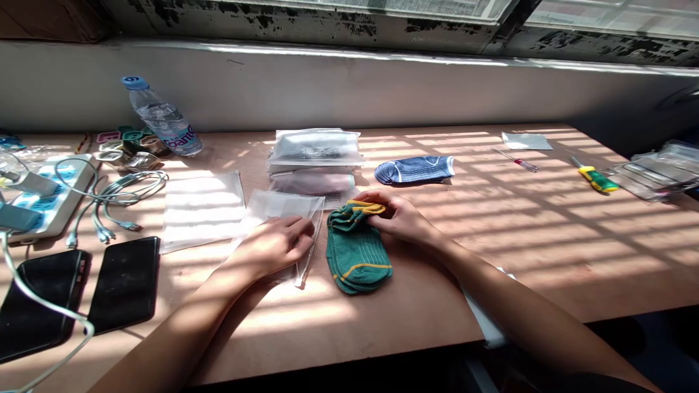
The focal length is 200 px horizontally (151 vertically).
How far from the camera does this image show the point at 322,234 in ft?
1.187

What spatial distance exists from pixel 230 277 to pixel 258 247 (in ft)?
0.185

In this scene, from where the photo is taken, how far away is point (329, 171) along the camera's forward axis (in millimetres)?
414

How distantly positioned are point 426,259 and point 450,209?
15.4 centimetres

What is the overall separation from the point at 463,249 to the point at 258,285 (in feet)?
1.032

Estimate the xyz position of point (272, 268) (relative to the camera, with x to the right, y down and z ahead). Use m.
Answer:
(-0.108, 0.131, 0.272)

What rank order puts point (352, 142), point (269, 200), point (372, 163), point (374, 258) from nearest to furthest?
1. point (374, 258)
2. point (269, 200)
3. point (352, 142)
4. point (372, 163)

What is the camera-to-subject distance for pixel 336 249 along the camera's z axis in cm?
32.5

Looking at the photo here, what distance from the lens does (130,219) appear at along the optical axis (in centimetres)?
32.5

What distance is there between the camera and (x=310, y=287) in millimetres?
308

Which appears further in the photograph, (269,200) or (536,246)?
(536,246)

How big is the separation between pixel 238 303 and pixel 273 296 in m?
0.052

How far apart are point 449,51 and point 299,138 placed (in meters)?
0.465

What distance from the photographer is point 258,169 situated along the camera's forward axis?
1.424ft

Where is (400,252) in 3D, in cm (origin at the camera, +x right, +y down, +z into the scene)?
(8.5, 12.8, 36.2)

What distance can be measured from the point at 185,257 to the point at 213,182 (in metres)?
0.193

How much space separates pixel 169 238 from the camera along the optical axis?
314 millimetres

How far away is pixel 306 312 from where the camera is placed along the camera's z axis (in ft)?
0.940

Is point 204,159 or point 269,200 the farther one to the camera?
point 204,159

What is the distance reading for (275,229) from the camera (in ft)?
0.923

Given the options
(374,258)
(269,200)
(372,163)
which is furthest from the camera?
(372,163)

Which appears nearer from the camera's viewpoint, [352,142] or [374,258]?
[374,258]

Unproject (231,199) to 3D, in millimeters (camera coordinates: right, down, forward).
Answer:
(-238, 8, 378)
